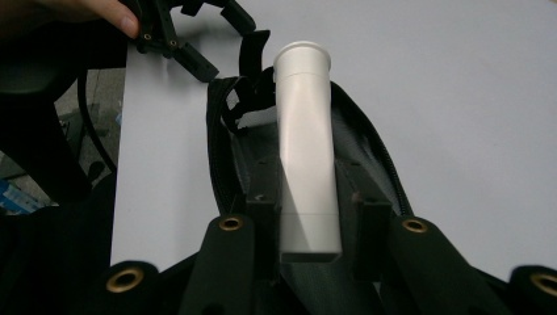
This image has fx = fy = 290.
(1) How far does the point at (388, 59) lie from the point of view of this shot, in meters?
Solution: 0.293
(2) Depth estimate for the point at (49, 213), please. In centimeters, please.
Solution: 31.8
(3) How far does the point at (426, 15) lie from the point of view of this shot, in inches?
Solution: 13.2
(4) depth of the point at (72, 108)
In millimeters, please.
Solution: 1236
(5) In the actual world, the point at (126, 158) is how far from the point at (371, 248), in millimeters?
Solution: 229
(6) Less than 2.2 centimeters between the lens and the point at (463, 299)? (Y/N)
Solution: N.
